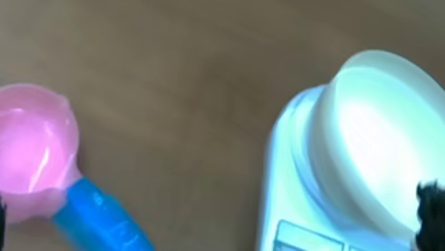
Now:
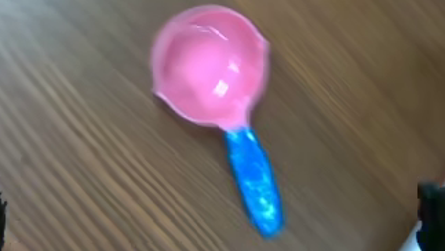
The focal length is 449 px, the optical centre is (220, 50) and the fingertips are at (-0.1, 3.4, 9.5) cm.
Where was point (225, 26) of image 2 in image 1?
[22, 100]
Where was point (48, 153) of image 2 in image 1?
out of view
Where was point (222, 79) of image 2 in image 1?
[46, 148]
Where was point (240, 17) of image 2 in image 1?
[30, 86]
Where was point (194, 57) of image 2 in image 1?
[10, 142]
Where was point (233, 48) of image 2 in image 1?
[41, 117]
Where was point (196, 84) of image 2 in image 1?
[23, 166]
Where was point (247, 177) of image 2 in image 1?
[99, 222]
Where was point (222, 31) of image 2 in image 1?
[23, 106]
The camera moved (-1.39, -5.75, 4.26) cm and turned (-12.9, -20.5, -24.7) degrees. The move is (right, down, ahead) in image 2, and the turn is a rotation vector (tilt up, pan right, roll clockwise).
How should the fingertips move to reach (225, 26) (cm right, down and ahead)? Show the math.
Match in image 1: (22, 100)
Lens distortion: small
Corrected for the turn = (22, 100) rotated by (12.9, 20.5, 24.7) degrees = (207, -48)
Shift in y = -48 - 26 = -74 px
Pixels from centre = -48 - 50 = -98 px
Depth = (focal length * move down - pixels from centre * move ahead) / shift = (449 * (-5.75) - (-98) * 4.26) / (-74) = (-2581.75 - (-417.48)) / (-74) = -2164.27 / (-74) = 29.2 cm
Right of the camera = (x - centre x) * depth / focal length = (225 - 220) * 29.2 / 449 = 0.3 cm
Down from the camera = (y - centre y) * depth / focal length = (26 - 50) * 29.2 / 449 = -1.6 cm
From the fingertips = (right, down, depth) - fingertips = (0.3, -1.6, 29.2) - (-0.1, 3.4, 9.5) = (0.4, -5.0, 19.7) cm
Is that point where the fingertips would close? no
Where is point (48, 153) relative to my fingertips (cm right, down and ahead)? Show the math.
Match in image 1: out of view, so can't triangulate
Depth ≈ 27.8 cm
Right of the camera = (x - centre x) * depth / focal length = (48 - 220) * 27.8 / 449 = -10.6 cm
Down from the camera = (y - centre y) * depth / focal length = (153 - 50) * 27.8 / 449 = 6.4 cm
From the fingertips = (right, down, depth) - fingertips = (-10.6, 6.4, 27.8) - (-0.1, 3.4, 9.5) = (-10.5, 3.0, 18.3) cm
Is that point where the fingertips would close? no
